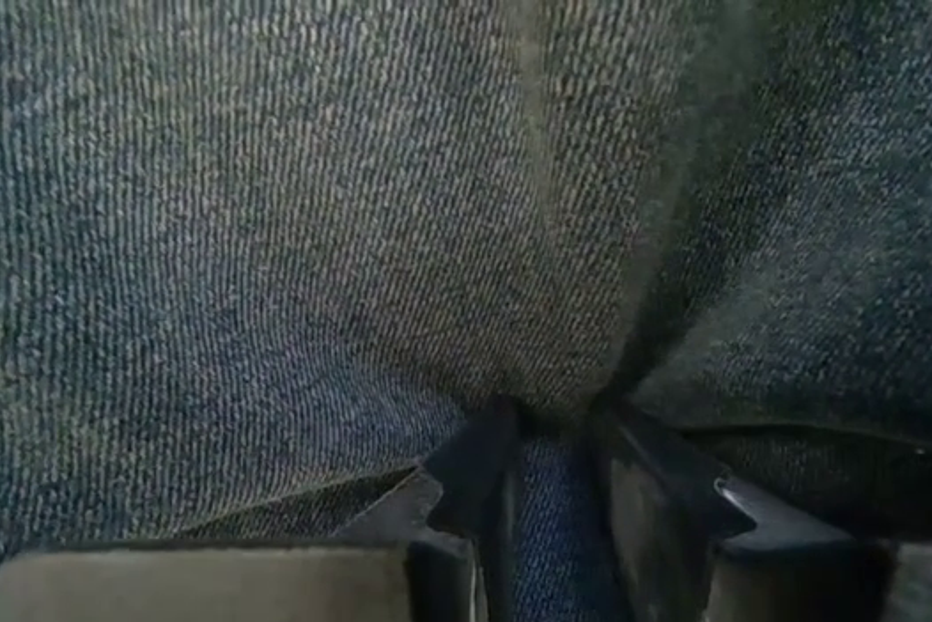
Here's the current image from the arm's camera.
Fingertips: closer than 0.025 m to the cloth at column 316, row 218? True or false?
False
